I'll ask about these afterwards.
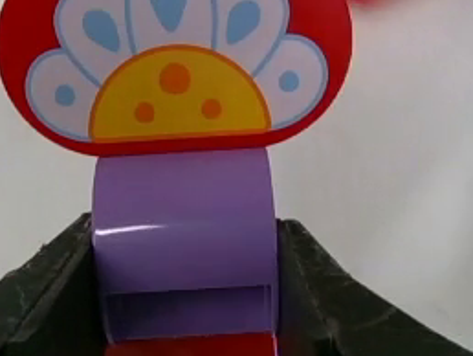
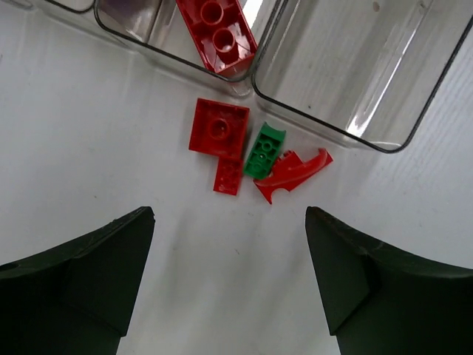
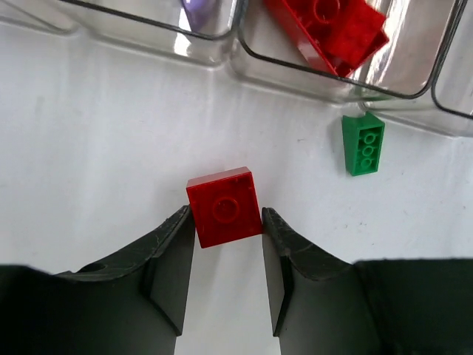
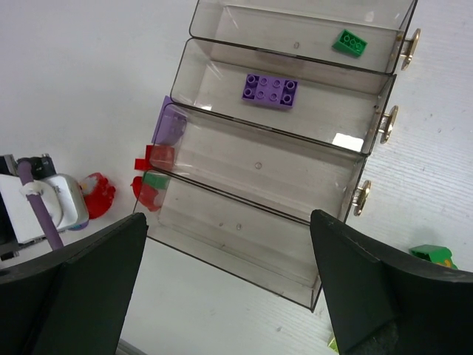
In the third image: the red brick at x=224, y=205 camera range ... 13.7 cm
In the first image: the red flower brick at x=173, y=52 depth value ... 12.6 cm
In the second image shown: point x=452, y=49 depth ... 17.4 cm
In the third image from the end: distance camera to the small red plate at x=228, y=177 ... 18.9 cm
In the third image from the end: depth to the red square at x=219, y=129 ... 17.5 cm
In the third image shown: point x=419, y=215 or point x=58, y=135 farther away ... point x=419, y=215
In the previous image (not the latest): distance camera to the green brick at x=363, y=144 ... 16.4 cm
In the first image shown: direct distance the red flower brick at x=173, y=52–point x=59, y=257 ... 4.0 cm
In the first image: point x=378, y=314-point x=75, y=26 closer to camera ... point x=378, y=314
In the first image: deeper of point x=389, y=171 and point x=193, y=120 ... point x=389, y=171
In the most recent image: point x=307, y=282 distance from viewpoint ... 34.8 cm
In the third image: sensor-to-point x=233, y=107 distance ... 16.6 cm
